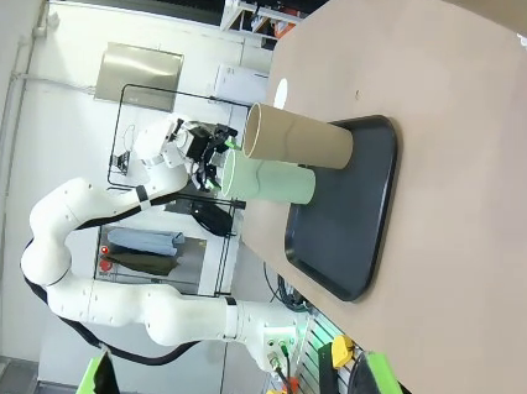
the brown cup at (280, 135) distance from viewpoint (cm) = 63.1
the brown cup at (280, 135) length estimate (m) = 0.168
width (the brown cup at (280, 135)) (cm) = 7.1
